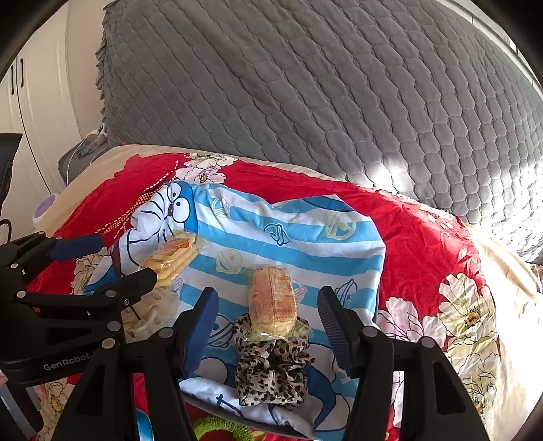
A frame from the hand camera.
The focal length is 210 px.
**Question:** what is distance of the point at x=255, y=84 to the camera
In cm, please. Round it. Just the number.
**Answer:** 35

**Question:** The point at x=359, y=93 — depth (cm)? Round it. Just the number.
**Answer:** 31

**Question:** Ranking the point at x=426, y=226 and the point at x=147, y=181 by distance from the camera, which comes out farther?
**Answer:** point at x=147, y=181

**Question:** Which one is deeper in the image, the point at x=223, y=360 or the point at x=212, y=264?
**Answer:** point at x=212, y=264

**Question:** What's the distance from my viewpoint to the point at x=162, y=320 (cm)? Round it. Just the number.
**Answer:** 17

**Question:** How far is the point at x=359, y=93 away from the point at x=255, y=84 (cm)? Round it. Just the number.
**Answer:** 21

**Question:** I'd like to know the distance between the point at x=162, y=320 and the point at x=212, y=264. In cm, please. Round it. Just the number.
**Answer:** 10

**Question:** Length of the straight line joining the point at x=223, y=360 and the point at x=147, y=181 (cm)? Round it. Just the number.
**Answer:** 33

